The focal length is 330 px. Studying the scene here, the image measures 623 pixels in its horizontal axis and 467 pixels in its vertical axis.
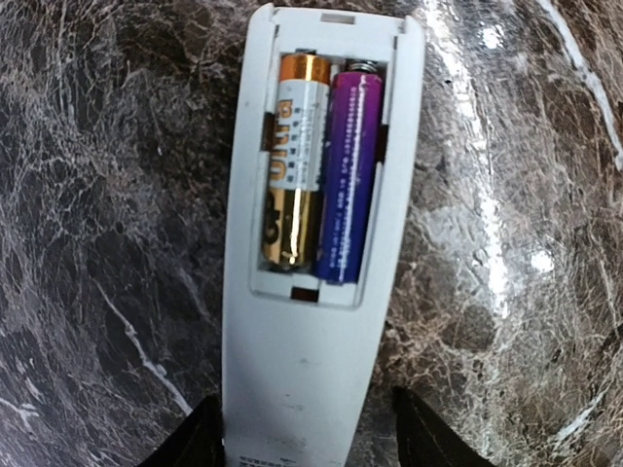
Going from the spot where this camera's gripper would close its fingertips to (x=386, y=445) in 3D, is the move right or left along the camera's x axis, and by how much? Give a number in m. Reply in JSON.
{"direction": "right", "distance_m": 0.027}

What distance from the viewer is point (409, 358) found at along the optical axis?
0.090 m

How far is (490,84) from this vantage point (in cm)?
7.2

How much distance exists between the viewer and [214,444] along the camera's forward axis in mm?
81

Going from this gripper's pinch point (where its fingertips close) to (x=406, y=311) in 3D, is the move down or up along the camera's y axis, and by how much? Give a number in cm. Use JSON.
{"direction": "up", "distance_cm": 3.3}

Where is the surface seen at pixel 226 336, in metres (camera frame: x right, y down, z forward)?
(-0.017, 0.023, 0.072)

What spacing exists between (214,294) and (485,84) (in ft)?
0.310

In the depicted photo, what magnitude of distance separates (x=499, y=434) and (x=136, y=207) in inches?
5.78

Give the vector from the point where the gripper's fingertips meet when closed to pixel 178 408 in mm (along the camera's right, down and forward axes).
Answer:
(-48, 10, 14)

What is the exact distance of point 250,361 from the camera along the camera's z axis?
0.072m

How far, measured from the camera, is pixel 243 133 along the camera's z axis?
6.2 cm

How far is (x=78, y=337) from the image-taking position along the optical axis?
4.19 inches

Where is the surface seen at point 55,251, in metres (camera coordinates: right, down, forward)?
(-0.091, 0.006, 0.099)

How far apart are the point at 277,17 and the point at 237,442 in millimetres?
104

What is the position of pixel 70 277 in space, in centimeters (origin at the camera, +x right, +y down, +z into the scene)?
(-8.5, 1.6, 10.1)

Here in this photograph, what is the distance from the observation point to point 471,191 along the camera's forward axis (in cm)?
7.8

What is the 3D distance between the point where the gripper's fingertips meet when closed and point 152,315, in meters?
0.059

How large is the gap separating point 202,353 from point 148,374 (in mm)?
27

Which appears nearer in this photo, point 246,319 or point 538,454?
point 246,319

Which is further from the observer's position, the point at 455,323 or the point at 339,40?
the point at 455,323

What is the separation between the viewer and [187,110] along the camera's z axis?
0.273ft

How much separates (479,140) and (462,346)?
0.059 metres

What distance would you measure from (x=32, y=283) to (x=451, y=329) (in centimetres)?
15.5

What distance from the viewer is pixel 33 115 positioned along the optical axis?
0.090m
